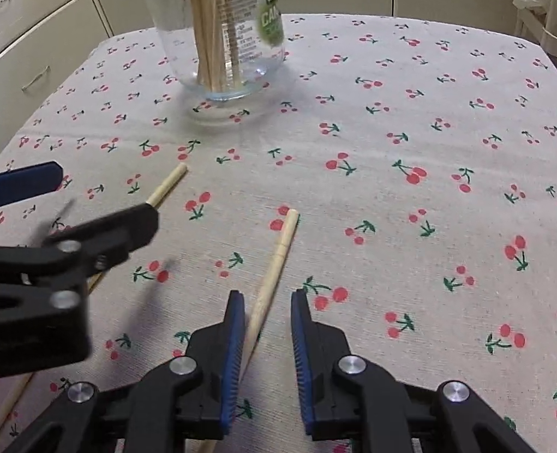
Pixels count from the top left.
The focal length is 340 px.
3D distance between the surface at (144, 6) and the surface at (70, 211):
119.9 cm
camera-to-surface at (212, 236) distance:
15.7 cm
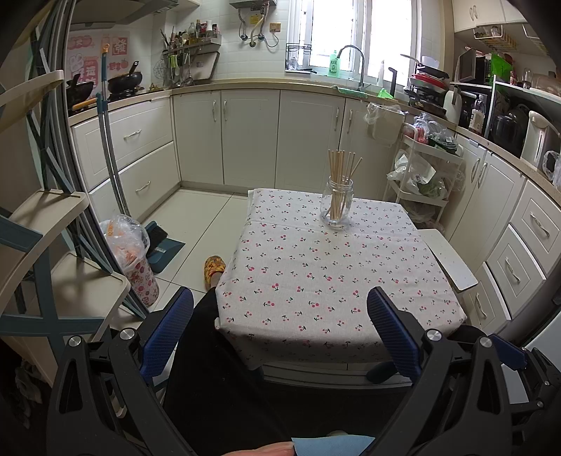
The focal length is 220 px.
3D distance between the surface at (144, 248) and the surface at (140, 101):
86.8 cm
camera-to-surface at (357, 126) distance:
108.2 cm
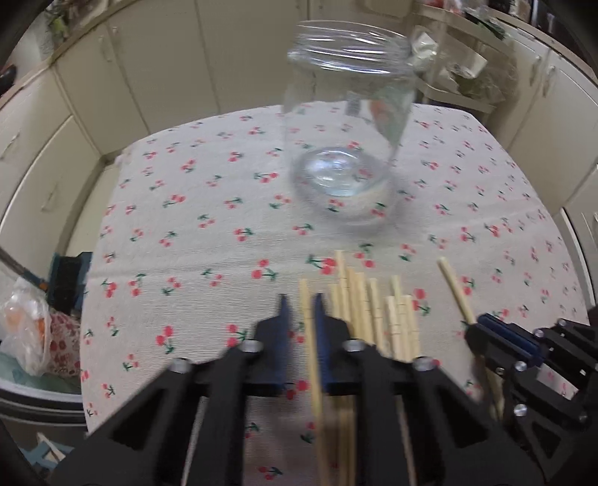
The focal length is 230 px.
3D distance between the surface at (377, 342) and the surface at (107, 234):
22.9 cm
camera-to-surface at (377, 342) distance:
11.7 cm
